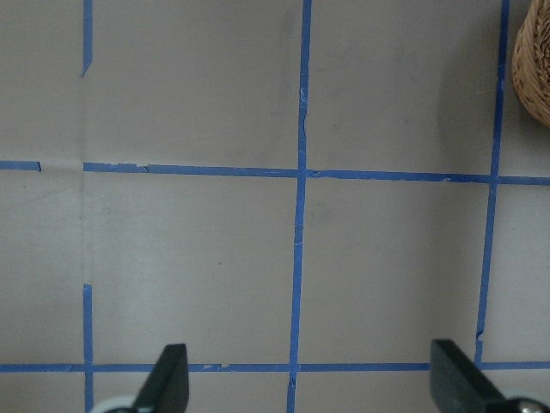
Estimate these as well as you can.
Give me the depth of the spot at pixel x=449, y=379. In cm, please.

12.9 cm

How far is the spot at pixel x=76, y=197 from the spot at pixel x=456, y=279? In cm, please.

46.1 cm

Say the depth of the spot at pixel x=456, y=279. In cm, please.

49.2 cm

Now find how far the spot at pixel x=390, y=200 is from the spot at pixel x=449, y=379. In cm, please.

36.2 cm

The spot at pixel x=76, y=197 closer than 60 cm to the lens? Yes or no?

yes

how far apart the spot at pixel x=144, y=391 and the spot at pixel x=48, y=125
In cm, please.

41.6 cm

